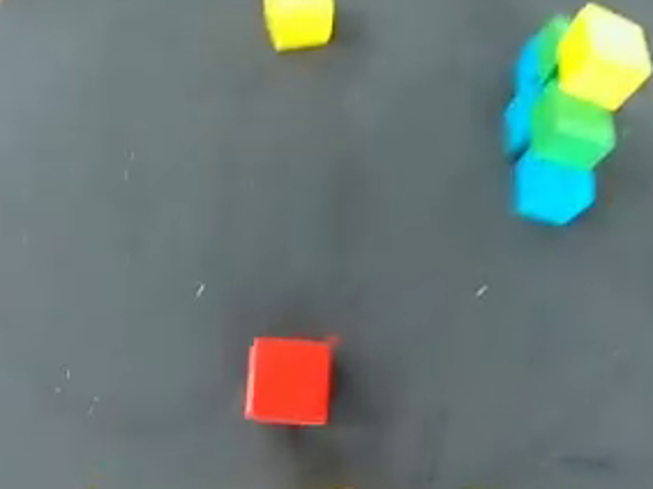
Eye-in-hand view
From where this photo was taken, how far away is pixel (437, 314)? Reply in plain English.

Relative to the camera, pixel (437, 314) sits at a depth of 21.6 cm.

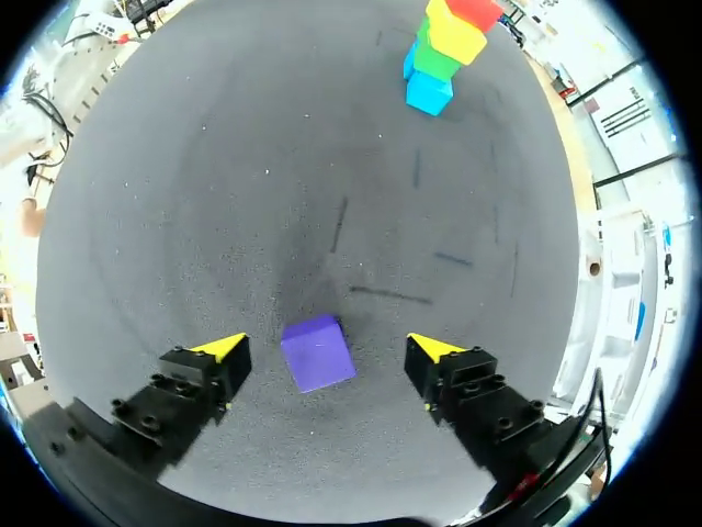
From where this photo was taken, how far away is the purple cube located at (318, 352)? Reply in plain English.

Relative to the camera, the purple cube located at (318, 352) sits at a depth of 10.2 cm.

